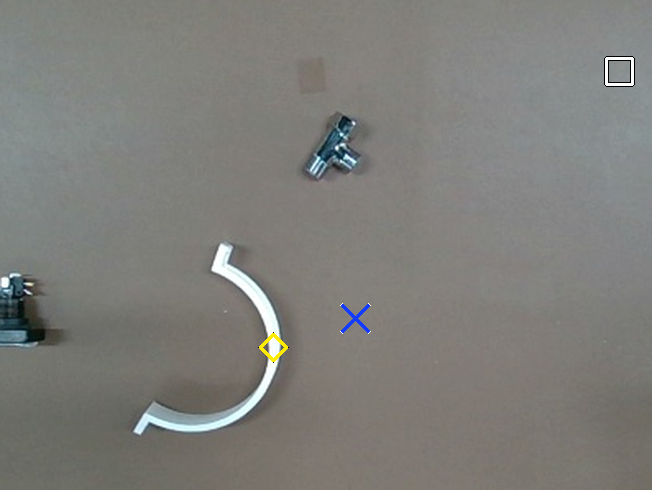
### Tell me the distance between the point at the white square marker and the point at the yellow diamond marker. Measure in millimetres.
394 mm

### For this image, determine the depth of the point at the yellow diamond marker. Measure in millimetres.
579 mm

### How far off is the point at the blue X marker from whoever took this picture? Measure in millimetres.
586 mm

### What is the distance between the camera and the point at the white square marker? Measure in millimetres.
560 mm

